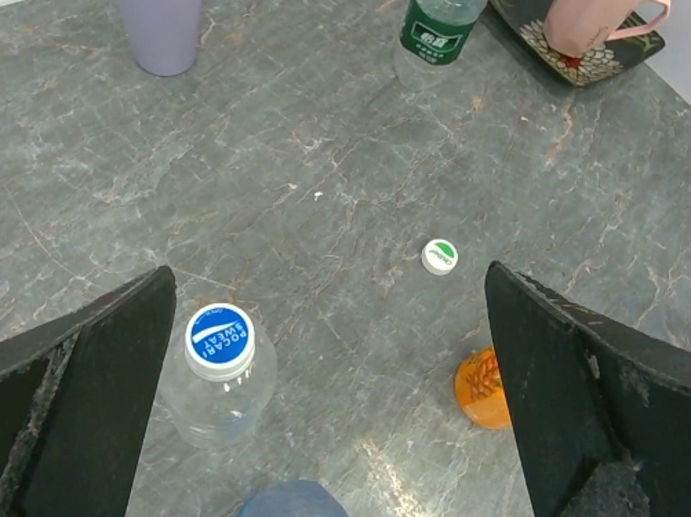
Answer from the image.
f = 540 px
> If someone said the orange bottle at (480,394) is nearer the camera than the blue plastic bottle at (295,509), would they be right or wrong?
wrong
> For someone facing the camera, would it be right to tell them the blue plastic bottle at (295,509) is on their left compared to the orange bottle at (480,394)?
no
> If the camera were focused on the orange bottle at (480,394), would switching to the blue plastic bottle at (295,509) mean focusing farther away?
no
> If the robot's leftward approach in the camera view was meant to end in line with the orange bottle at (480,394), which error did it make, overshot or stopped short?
overshot
